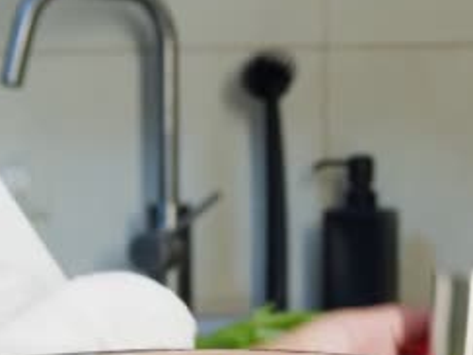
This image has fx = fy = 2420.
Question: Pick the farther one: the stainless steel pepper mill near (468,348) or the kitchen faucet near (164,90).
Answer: kitchen faucet

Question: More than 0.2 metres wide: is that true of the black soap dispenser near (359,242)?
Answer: nope

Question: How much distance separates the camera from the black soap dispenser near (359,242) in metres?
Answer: 2.7

